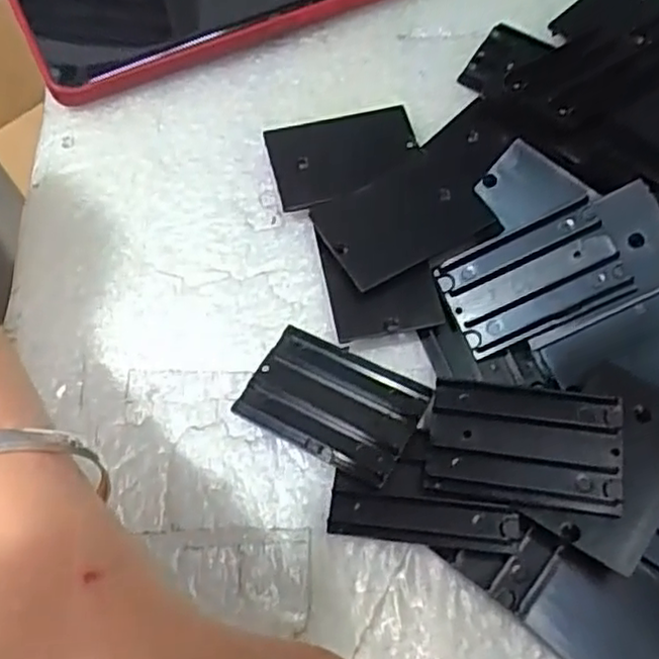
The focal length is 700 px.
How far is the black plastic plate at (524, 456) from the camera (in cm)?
20.6
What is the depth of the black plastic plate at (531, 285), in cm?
23.0
